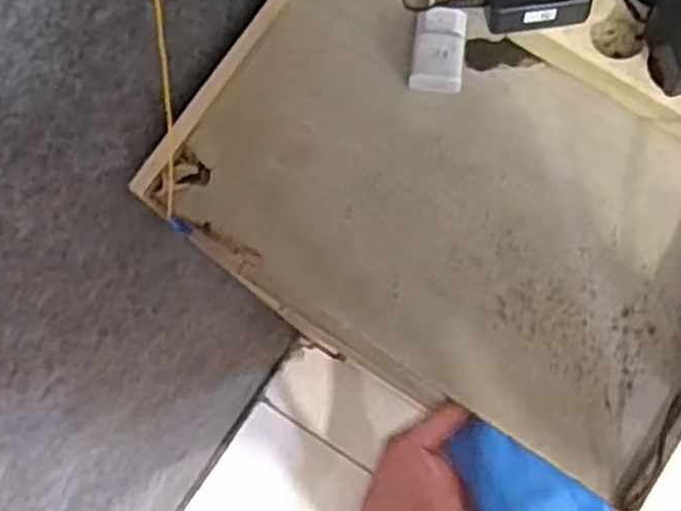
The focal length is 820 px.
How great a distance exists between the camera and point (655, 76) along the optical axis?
518 mm

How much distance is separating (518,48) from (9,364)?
1.385 feet

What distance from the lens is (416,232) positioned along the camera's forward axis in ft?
1.831

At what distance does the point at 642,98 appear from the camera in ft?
1.726

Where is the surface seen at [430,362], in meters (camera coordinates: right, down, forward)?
(0.060, 0.071, 0.541)

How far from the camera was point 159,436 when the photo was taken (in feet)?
3.386

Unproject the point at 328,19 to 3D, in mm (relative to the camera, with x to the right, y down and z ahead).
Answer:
(-8, -168, 587)

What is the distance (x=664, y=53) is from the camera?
0.500 metres

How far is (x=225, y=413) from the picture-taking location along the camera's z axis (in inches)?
50.51

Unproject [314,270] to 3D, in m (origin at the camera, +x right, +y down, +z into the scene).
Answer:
(-0.017, 0.010, 0.561)

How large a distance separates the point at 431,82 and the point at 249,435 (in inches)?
38.02

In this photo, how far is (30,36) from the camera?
42.6cm

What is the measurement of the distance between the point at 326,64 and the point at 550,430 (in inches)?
11.63

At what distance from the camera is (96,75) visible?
493mm

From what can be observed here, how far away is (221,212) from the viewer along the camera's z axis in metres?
0.578

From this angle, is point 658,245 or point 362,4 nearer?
point 658,245

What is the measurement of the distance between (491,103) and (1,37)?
0.311 meters

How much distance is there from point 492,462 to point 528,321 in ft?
0.314

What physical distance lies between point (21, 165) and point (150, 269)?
0.805 ft

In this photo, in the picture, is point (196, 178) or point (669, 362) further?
point (196, 178)

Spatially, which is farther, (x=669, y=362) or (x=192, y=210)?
(x=192, y=210)
